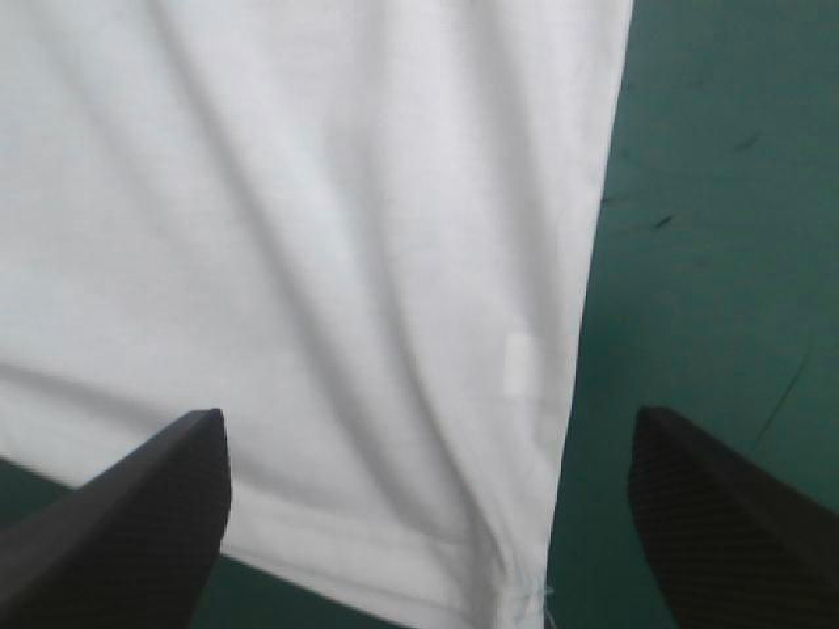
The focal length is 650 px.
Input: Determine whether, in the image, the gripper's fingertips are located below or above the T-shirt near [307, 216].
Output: Below
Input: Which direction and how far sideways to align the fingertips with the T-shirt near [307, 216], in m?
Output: 0.039 meters to the left
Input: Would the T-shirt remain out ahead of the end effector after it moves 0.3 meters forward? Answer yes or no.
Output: No
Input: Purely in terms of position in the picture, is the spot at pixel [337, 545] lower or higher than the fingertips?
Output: Lower
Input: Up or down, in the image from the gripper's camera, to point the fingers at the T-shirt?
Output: Up
